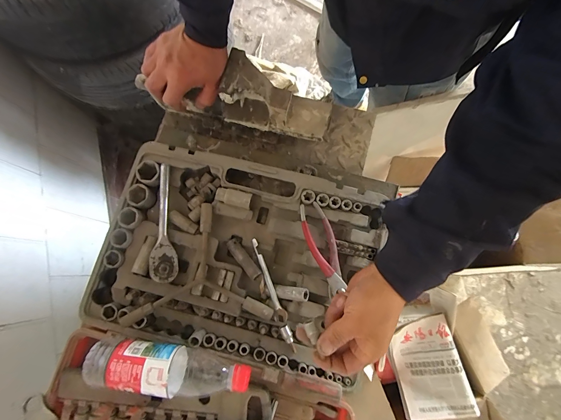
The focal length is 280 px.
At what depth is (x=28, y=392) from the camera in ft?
2.051

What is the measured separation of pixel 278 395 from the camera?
16.98 inches

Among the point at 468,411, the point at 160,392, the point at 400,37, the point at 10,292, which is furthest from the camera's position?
the point at 468,411

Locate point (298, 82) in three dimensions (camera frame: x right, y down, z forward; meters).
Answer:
(0.085, -0.607, 1.336)

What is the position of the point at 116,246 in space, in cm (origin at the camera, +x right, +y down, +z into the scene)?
(-28.0, 6.3, 48.1)

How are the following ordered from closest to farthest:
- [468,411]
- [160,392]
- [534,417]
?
[160,392], [468,411], [534,417]

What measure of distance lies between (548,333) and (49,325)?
5.896 ft

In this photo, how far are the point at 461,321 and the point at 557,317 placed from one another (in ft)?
2.226

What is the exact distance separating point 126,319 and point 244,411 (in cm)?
22.2

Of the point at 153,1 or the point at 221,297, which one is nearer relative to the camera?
the point at 221,297

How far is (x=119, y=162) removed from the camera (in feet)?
3.851

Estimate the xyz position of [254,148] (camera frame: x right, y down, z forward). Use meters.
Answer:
(-0.051, -0.120, 0.551)

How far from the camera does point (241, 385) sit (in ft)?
1.249

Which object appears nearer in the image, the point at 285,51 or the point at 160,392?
the point at 160,392

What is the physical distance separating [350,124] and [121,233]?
0.474 meters

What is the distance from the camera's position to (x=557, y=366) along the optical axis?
3.744ft

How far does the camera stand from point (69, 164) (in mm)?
988

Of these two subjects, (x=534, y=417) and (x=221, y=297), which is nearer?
(x=221, y=297)

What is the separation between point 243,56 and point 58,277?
2.603 ft

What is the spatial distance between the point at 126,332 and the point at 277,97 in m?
0.460

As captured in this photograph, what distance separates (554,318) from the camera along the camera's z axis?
1.199 metres

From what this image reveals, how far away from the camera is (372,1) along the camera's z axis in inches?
15.38

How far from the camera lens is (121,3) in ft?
2.057
